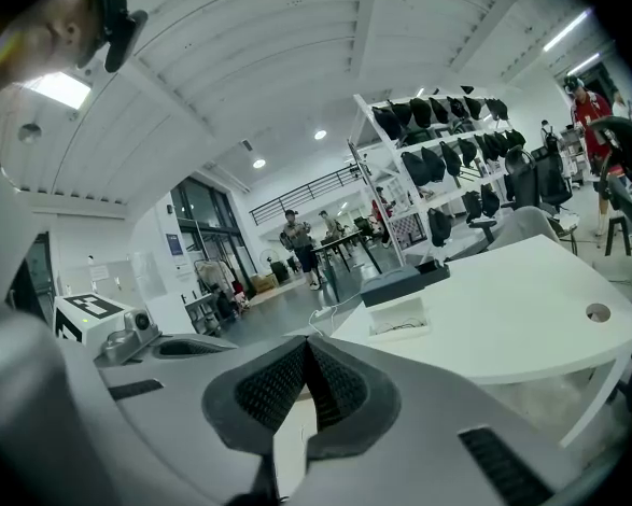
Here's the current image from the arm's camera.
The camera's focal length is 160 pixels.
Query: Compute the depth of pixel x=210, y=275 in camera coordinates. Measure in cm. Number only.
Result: 324.8
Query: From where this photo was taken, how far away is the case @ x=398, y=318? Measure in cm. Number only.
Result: 43.6
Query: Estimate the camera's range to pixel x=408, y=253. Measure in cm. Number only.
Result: 148.1
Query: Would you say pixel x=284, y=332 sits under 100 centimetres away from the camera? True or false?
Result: False
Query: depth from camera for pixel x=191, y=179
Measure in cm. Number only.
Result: 413.0
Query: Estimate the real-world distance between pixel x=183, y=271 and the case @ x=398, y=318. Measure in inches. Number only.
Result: 136.6
